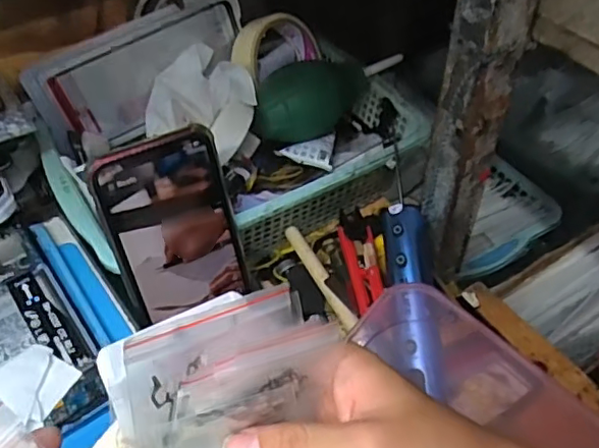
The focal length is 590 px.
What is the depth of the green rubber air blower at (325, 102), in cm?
49.0
